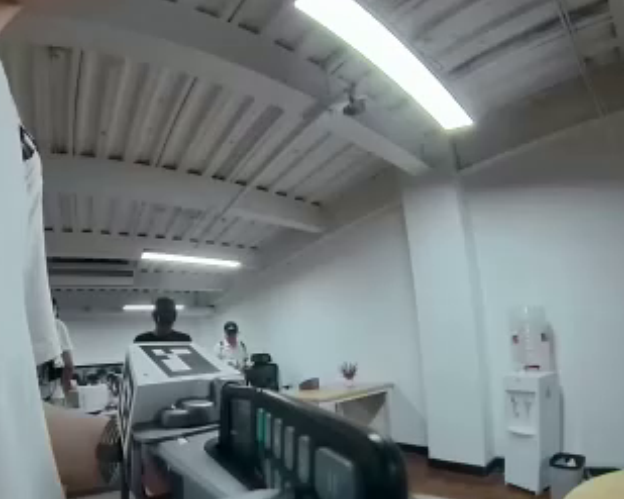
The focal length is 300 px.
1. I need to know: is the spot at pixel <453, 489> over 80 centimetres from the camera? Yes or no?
yes
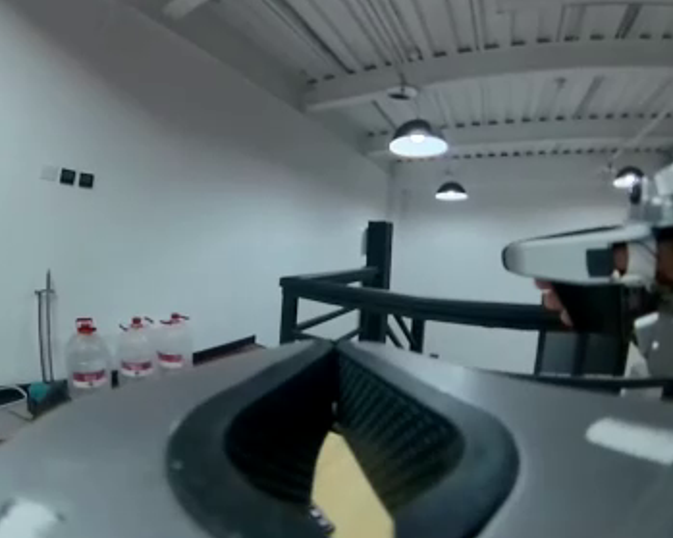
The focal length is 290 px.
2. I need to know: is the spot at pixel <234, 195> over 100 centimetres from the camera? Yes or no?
yes
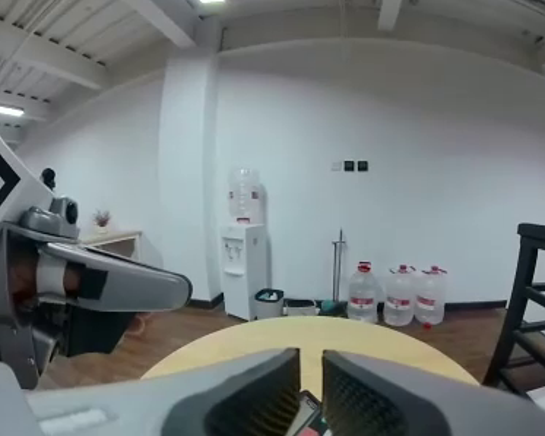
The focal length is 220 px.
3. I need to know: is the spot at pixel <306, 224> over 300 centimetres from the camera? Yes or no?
no
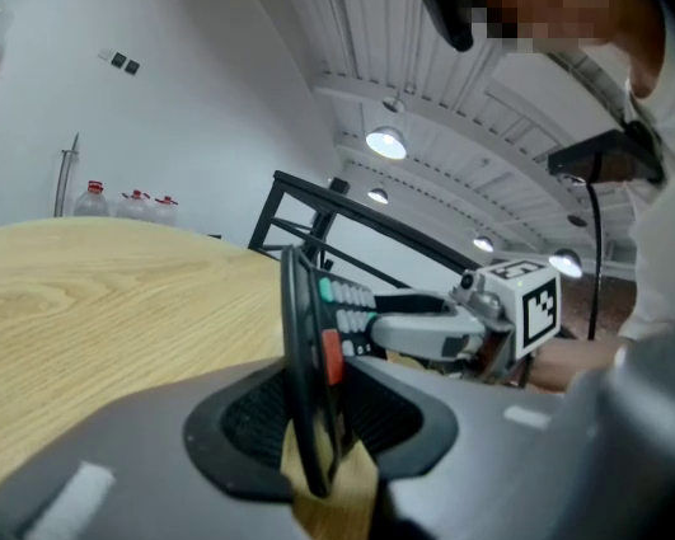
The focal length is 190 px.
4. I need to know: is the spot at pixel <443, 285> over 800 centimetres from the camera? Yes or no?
no
